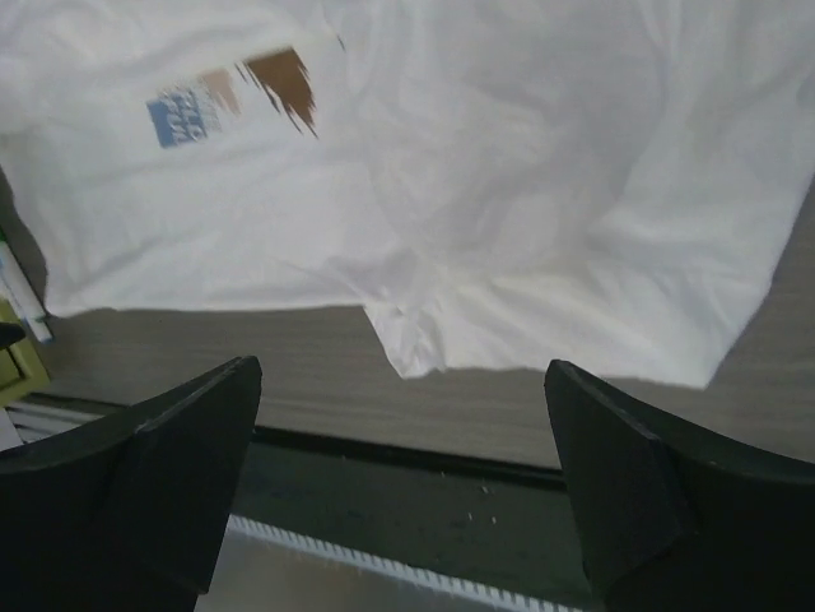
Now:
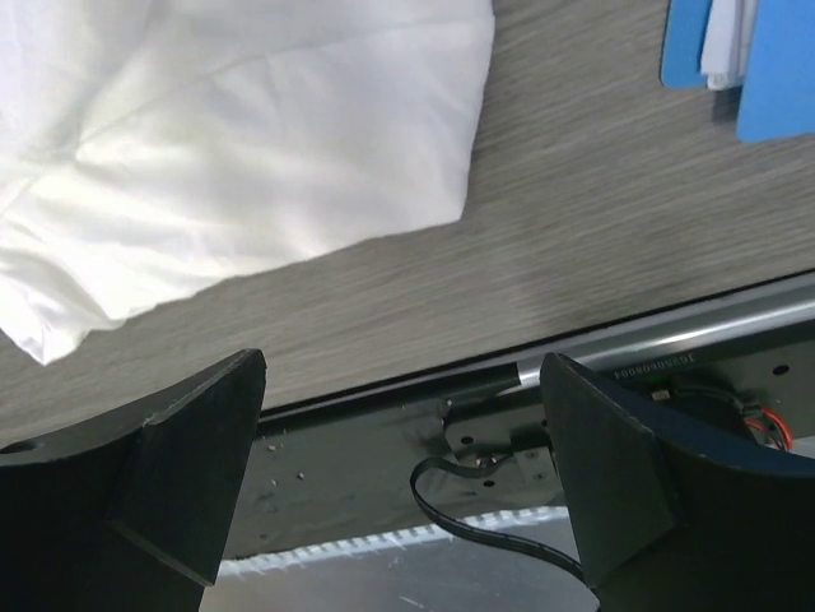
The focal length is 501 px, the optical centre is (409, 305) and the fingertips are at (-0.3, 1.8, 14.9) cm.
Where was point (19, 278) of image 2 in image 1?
[421, 327]
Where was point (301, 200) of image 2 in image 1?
[607, 345]
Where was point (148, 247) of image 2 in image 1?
[499, 337]
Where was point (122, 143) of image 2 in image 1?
[521, 282]
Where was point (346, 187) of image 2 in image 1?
[638, 347]
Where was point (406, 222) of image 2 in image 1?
[666, 377]
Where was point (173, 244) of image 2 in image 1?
[515, 339]
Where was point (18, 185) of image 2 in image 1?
[451, 284]
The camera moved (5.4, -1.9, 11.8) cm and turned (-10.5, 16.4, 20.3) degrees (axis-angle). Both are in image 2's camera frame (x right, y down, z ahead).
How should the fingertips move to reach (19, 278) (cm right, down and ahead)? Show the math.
Match in image 1: (421, 327)
Lens distortion: small
Without the rotation = (421, 327) rotated by (10.5, -16.4, -20.3) degrees = (267, 256)
Parallax in x = 267 − 19 = 248 px
Pixels from centre = 267 − 409 = -142 px
Depth = (focal length × move right − pixels from centre × move ahead) / parallax = (501 × 5.4 − (-142) × 11.8) / 248 = (2705.4 − (-1675.6)) / 248 = 4381 / 248 = 17.7 cm
Right of the camera ≈ -14.0 cm
Down from the camera ≈ -1.0 cm
Offset = (right, down, depth) − fingertips = (-14.0, -1.0, 17.7) − (-0.3, 1.8, 14.9) = (-13.7, -2.8, 2.8) cm
Between the fingers? no
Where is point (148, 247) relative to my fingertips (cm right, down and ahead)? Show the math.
Match in image 1: (499, 337)
Lens distortion: small
Without the rotation = (499, 337) rotated by (10.5, -16.4, -20.3) degrees = (346, 238)
Parallax in x = 346 − 148 = 198 px
Pixels from centre = 346 − 409 = -63 px
Depth = (focal length × move right − pixels from centre × move ahead) / parallax = (501 × 5.4 − (-63) × 11.8) / 198 = (2705.4 − (-743.4)) / 198 = 3448.8 / 198 = 17.4 cm
Right of the camera = (x − centre x) × depth / focal length = (148 − 409) × 17.4 / 501 = -9.1 cm
Down from the camera = (y − centre y) × depth / focal length = (247 − 305) × 17.4 / 501 = -2.0 cm
Offset = (right, down, depth) − fingertips = (-9.1, -2.0, 17.4) − (-0.3, 1.8, 14.9) = (-8.8, -3.8, 2.5) cm
Between the fingers? no
